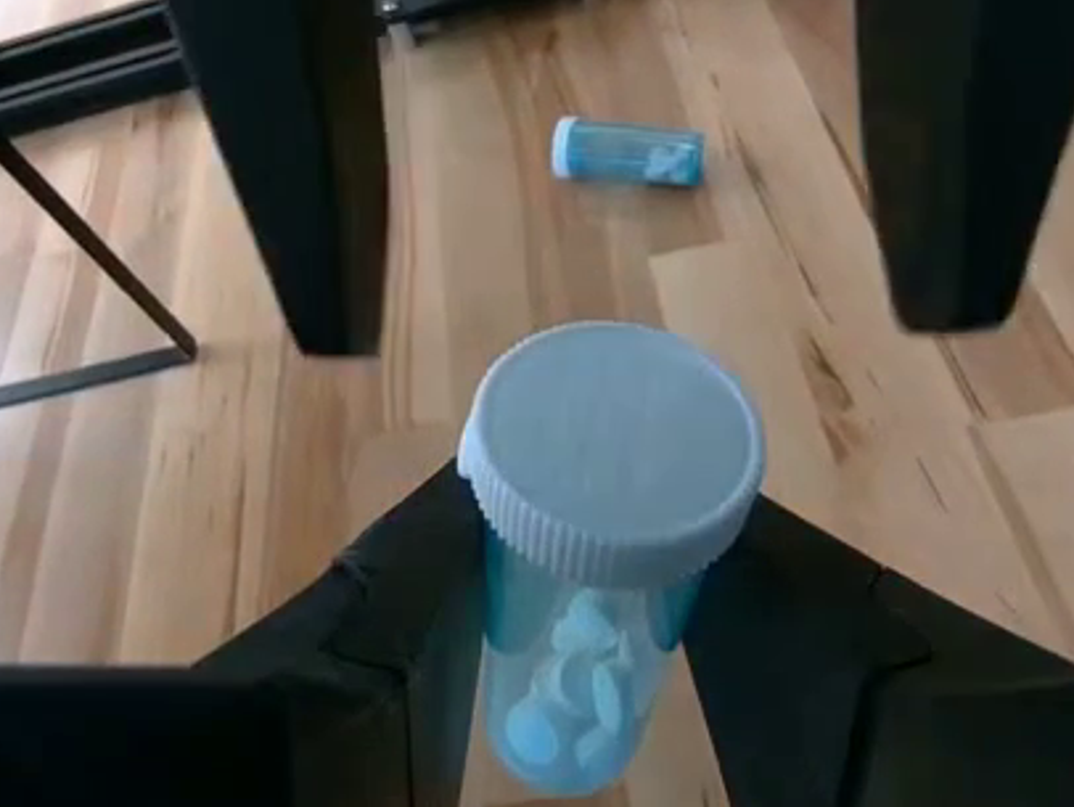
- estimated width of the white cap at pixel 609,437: 27 mm.
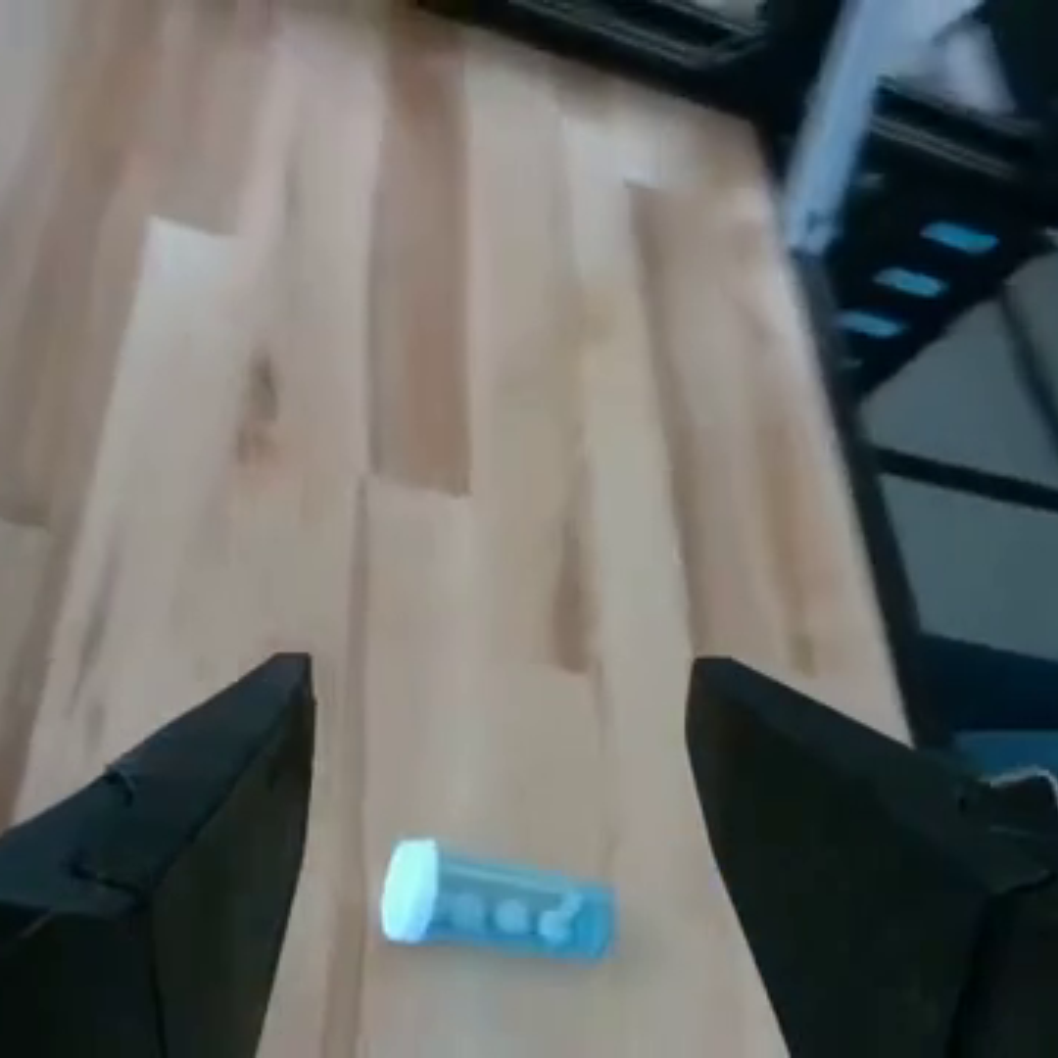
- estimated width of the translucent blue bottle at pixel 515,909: 24 mm.
